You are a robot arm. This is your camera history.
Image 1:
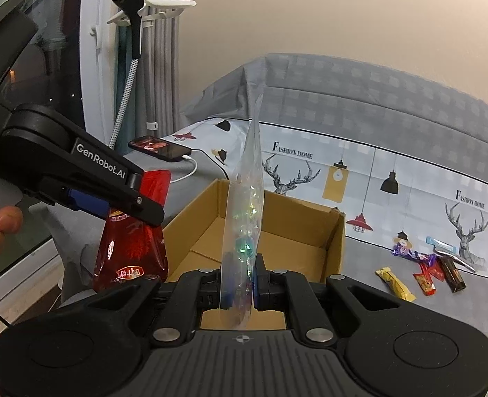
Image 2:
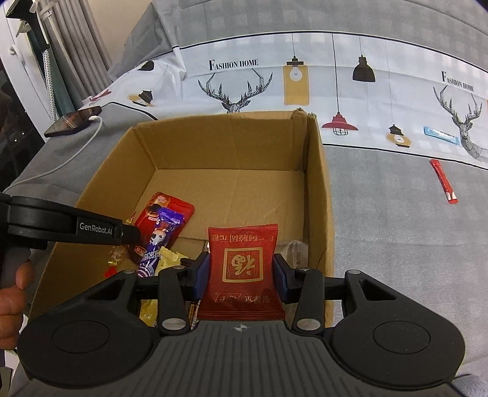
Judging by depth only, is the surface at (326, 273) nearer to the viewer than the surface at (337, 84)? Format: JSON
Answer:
{"value": true}
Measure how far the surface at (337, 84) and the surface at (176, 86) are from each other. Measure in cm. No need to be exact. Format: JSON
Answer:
{"value_cm": 40}
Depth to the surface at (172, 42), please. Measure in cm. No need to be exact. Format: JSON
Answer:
{"value_cm": 48}
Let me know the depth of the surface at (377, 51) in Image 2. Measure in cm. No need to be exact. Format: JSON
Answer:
{"value_cm": 38}
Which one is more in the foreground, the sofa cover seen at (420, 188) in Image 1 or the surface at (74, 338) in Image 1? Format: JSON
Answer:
{"value": "surface at (74, 338) in Image 1"}
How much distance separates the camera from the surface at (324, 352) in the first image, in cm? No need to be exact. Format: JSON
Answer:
{"value_cm": 5}
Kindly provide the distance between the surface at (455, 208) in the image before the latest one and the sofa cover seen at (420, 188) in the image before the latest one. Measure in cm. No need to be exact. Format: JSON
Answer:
{"value_cm": 14}
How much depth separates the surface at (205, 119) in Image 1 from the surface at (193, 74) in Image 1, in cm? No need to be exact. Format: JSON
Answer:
{"value_cm": 18}
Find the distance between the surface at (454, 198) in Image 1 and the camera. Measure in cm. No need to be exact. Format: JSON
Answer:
{"value_cm": 61}
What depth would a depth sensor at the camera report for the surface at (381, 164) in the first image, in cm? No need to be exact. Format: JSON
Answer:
{"value_cm": 70}
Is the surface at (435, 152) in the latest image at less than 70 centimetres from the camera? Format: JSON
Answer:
{"value": true}
